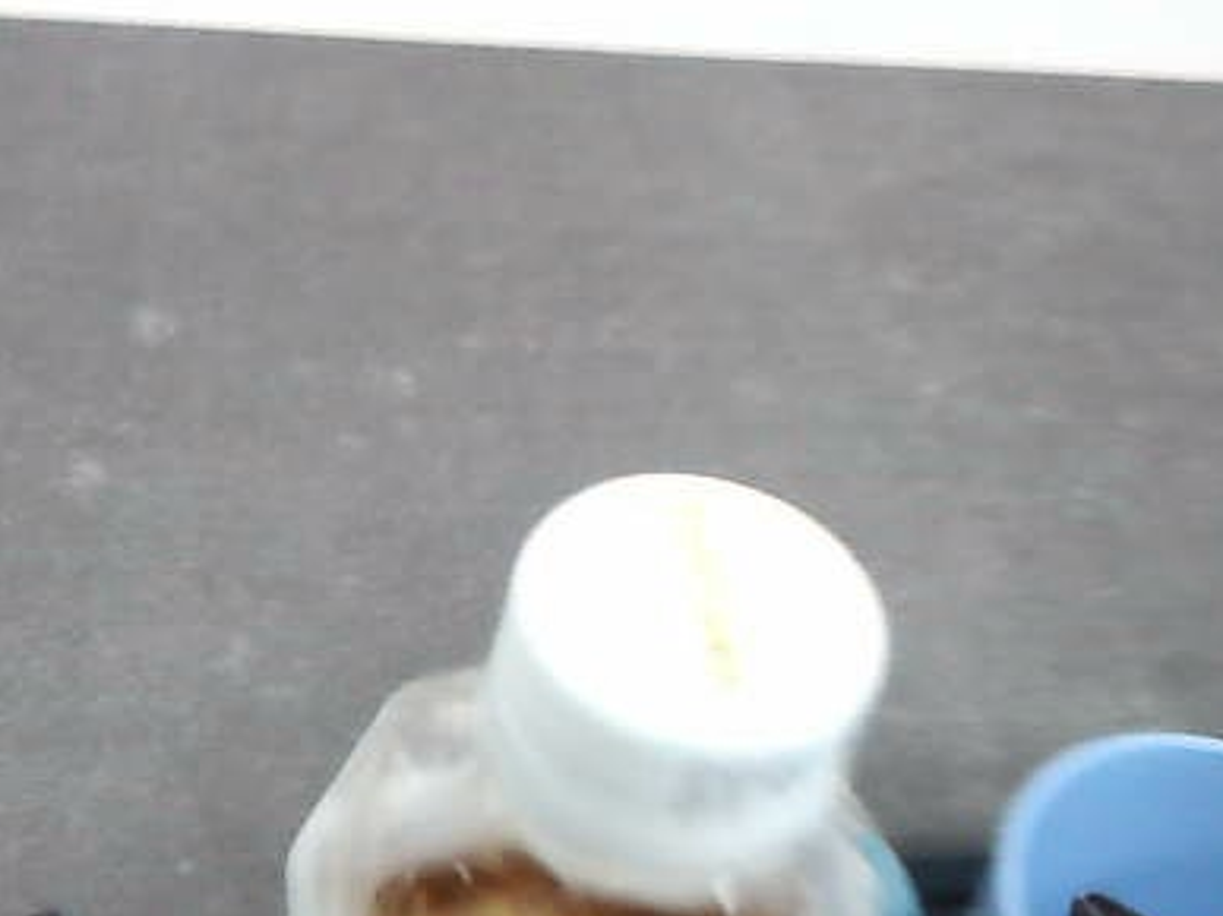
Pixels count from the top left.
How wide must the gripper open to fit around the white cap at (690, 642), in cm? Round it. 3
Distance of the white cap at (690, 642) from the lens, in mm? 113
